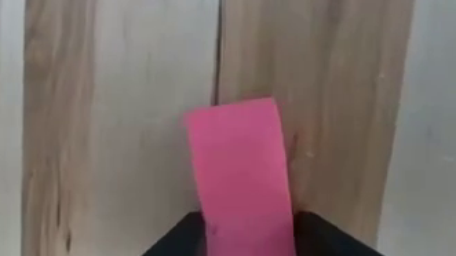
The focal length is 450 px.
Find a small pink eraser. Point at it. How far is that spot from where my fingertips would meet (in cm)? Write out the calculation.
Where the fingertips would meet: pixel (258, 231), depth ≈ 10.9 cm
Small pink eraser: pixel (234, 131), depth ≈ 9.1 cm
Ahead = object depth − fingertip depth = 9.1 − 10.9 = -1.8 cm
Right of the fingertips ≈ -0.7 cm
Down from the fingertips ≈ -2.3 cm
Distance = √(ahead² + right² + down²) = √((-1.8)² + (-0.7)² + (-2.3)²) = 3.0 cm
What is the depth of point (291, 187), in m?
0.096
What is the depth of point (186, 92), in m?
0.093
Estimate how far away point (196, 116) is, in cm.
9.2
